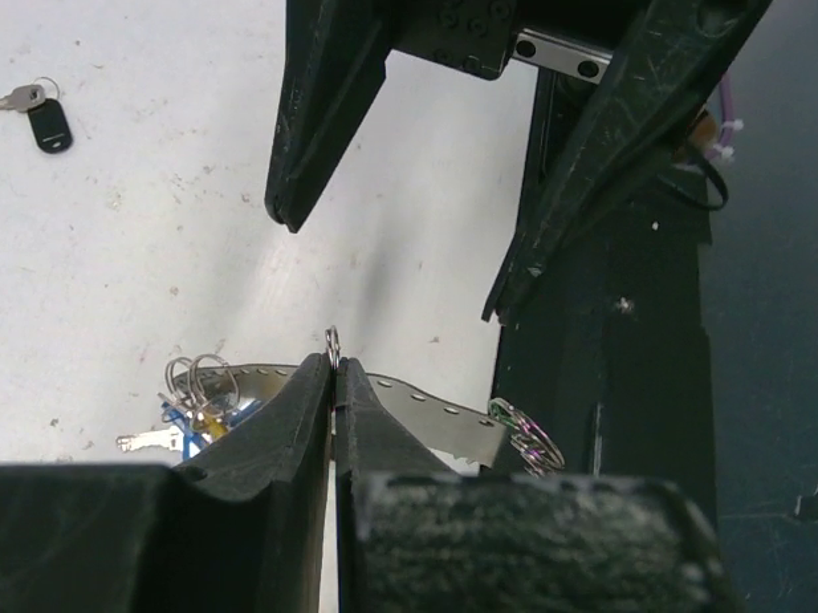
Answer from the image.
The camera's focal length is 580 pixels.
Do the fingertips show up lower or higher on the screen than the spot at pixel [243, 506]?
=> Higher.
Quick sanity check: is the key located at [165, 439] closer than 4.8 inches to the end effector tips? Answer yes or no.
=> No.
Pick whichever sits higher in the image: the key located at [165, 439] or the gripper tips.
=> The gripper tips.
